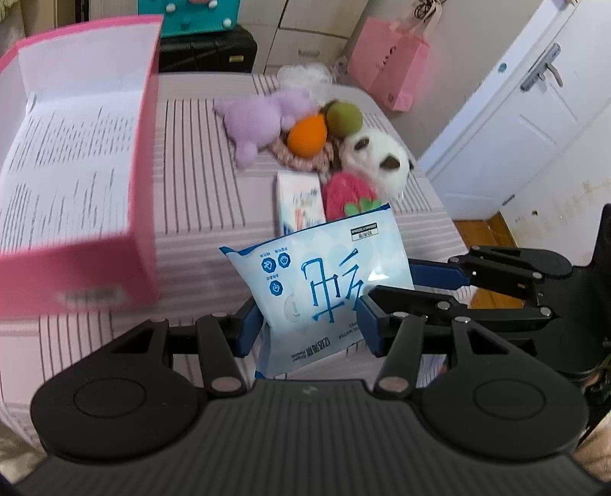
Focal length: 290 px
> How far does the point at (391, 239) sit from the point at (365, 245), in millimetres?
20
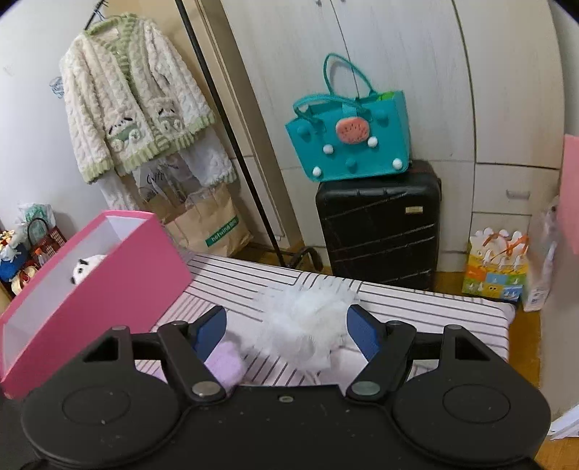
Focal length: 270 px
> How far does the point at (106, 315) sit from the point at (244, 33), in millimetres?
907
